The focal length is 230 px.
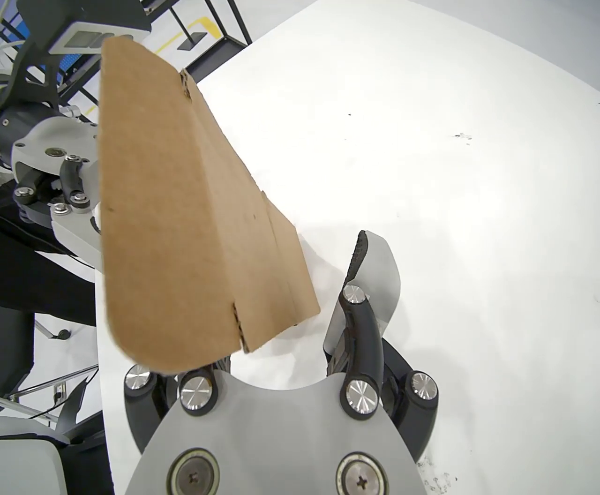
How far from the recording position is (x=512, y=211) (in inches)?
6.34

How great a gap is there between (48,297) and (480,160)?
1063mm

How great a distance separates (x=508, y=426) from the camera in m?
0.121

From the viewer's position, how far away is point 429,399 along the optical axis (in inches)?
2.75

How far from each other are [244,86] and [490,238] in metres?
0.377

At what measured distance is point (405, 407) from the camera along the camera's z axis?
68 mm

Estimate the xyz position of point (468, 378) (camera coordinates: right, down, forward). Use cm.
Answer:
(11.8, 9.0, 13.8)

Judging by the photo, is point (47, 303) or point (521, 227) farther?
point (47, 303)

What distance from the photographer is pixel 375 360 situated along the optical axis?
0.069m

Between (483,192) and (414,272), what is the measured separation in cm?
8.9

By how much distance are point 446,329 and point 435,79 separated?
25.4cm

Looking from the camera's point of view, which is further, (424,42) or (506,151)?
(424,42)

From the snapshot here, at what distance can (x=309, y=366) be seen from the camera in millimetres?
176

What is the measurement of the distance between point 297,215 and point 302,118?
13.6 centimetres

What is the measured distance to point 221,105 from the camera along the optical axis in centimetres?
35.0

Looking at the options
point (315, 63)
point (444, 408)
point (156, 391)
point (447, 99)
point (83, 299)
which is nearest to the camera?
point (156, 391)

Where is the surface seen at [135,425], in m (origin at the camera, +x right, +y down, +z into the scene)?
(-0.045, 0.054, 0.063)

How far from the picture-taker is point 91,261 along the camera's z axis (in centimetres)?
12.3

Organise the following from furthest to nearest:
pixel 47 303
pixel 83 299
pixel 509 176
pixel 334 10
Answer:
pixel 83 299
pixel 47 303
pixel 334 10
pixel 509 176

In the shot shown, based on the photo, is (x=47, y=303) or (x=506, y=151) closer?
(x=506, y=151)

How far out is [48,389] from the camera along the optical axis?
3.611 feet

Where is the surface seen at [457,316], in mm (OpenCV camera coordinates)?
(119, 53, 152)

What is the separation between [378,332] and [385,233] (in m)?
0.129
